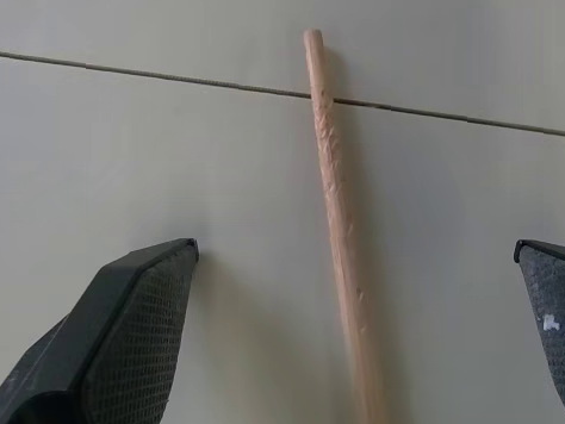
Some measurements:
Q: Hey, which is nearer the camera, the surface at (x=115, y=375) or the surface at (x=387, y=91)? Tell me briefly.
A: Going with the surface at (x=115, y=375).
Q: Which object has the greater depth, the surface at (x=497, y=6) or the surface at (x=446, y=295)? Tell me briefly.
A: The surface at (x=497, y=6) lies farther out.
Q: Need depth of the straight chopstick at pixel (x=339, y=205) from the camera. Tell me briefly.
A: Maybe 108 mm.
Q: Compute the depth of the surface at (x=553, y=135) in camera coordinates. Tell me briefly.
A: The depth is 124 mm.
Q: Please compute the straight-line distance between the surface at (x=115, y=375) and the straight chopstick at pixel (x=339, y=205). Tell me briefly.
A: Roughly 61 mm in a straight line.
Q: Quick one: depth of the surface at (x=434, y=280)? Tell me briefly.
A: 106 mm or so.
